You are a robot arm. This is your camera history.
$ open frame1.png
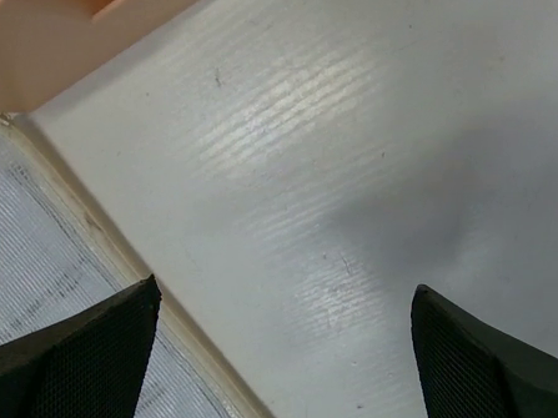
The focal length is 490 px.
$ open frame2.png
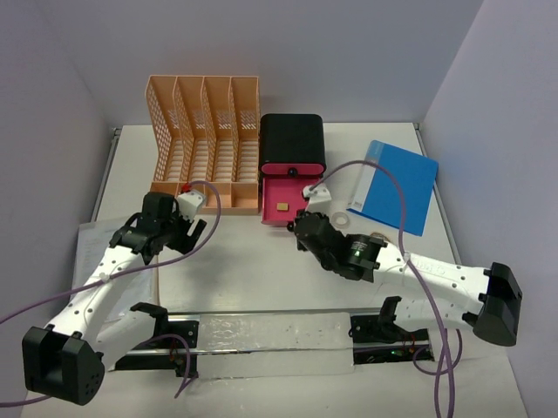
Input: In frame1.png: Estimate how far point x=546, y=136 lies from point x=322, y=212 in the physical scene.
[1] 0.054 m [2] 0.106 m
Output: 2
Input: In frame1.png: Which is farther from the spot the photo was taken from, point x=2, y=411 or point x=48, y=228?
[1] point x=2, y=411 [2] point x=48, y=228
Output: 2
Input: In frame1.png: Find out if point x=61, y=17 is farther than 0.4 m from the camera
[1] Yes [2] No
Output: 2
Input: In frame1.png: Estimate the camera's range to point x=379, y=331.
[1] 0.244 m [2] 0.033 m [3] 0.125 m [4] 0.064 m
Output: 1
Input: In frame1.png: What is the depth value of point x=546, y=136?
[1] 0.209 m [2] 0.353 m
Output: 1
